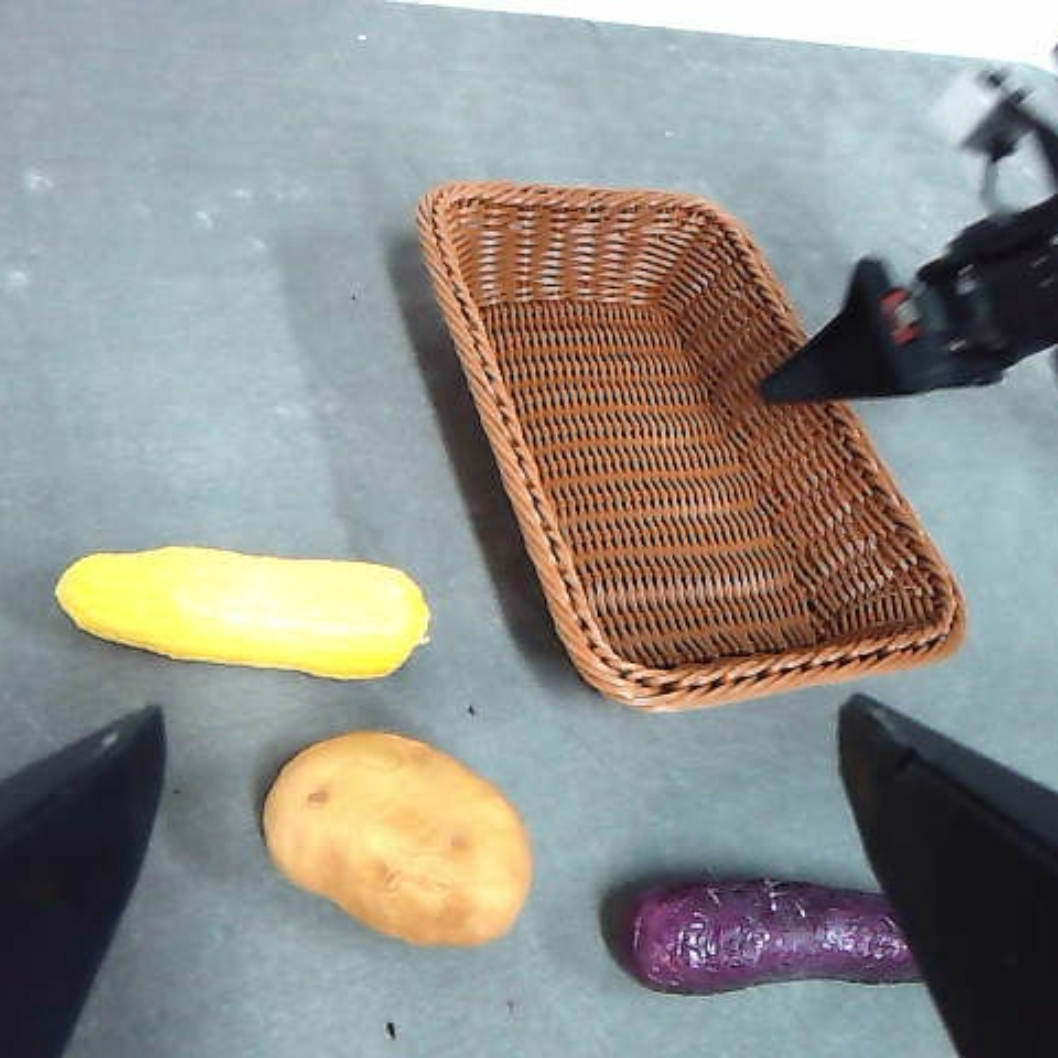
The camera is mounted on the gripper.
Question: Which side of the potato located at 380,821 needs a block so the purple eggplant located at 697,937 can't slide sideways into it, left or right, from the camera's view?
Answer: right

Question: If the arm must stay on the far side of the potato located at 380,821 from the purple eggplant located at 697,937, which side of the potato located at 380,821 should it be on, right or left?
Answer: left

